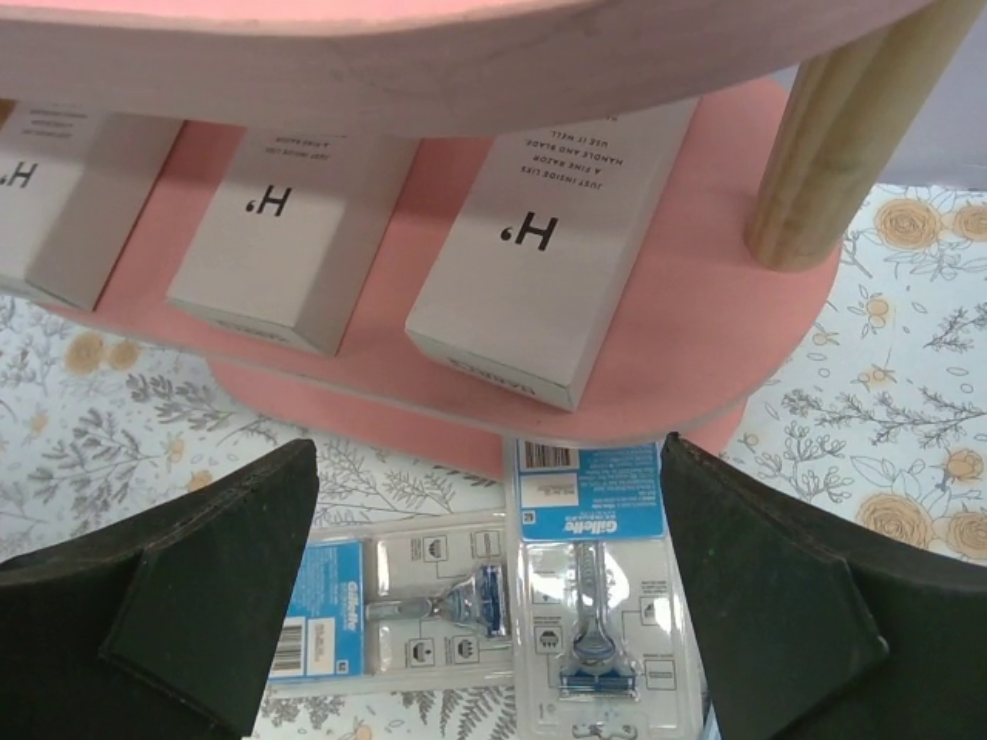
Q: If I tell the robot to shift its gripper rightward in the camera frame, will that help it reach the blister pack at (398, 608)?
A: no
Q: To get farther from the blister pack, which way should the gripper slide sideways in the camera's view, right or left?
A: right
